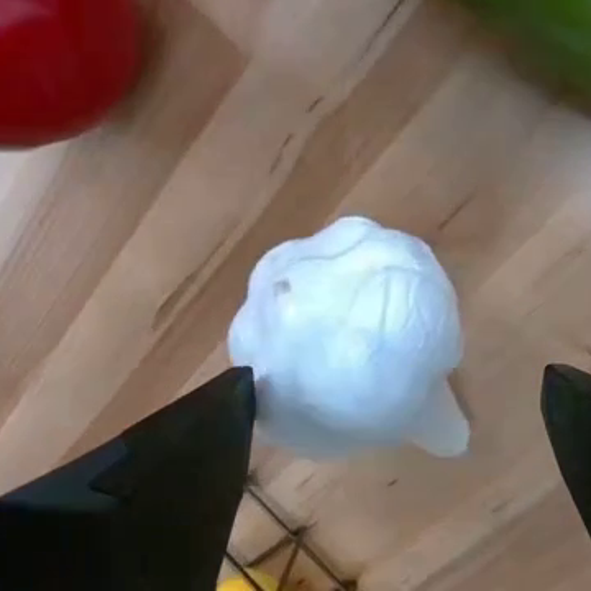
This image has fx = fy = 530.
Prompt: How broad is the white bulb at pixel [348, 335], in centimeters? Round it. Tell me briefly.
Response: The white bulb at pixel [348, 335] measures 5 cm across.

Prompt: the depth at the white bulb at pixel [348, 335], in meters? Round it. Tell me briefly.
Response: The white bulb at pixel [348, 335] has a depth from the camera of 0.11 m.

